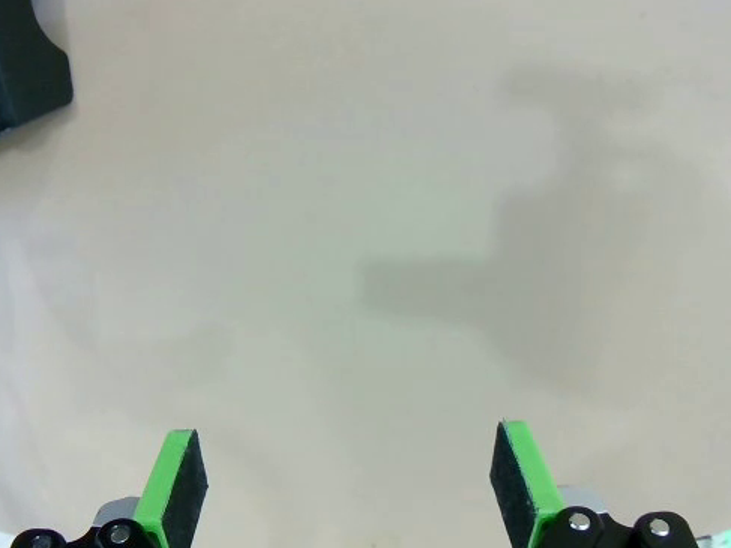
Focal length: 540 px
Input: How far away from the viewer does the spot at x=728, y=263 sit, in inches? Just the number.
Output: 10.4
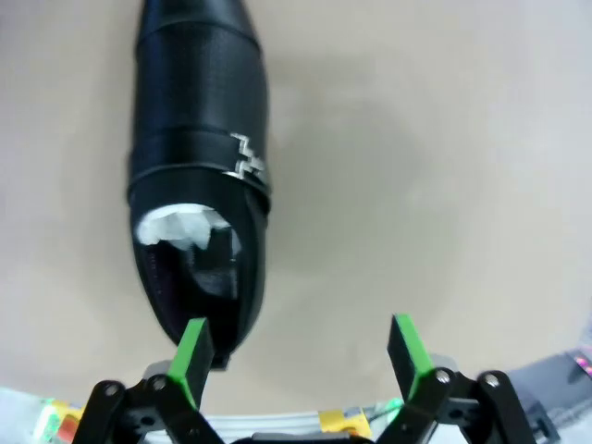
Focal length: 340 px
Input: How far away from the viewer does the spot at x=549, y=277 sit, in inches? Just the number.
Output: 12.5
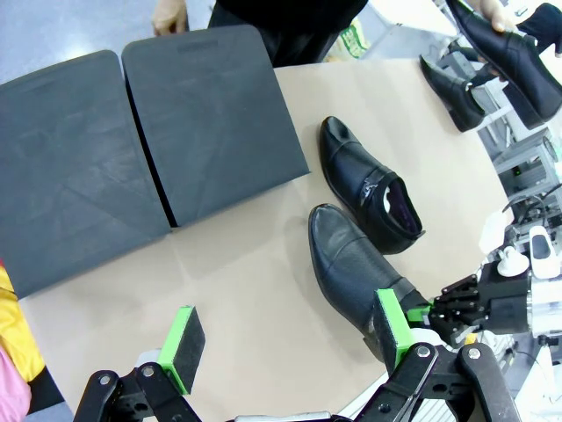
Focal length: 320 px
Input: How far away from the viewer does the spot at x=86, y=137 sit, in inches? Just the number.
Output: 12.4
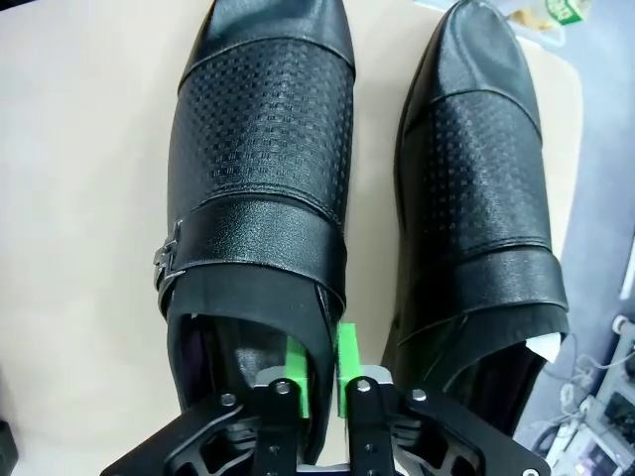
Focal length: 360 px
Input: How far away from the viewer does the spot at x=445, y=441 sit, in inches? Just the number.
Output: 3.1
